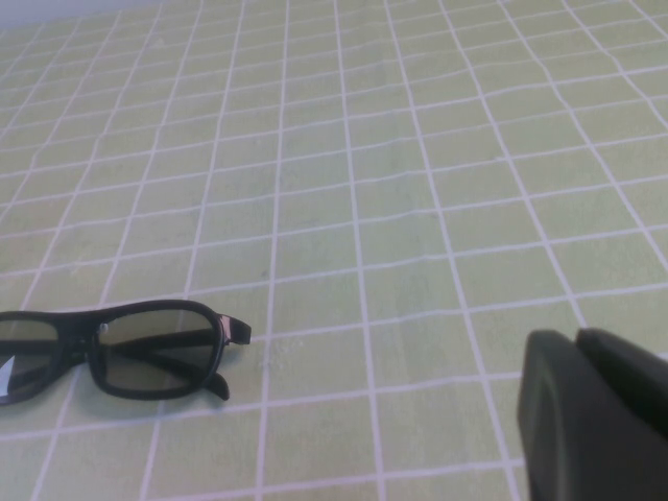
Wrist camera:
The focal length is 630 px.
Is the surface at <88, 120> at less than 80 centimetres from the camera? Yes
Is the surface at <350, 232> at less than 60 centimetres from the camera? Yes
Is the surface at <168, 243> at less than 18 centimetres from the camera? No
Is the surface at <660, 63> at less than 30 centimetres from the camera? No
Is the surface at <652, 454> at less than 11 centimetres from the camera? Yes
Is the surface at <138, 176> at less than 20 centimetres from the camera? No
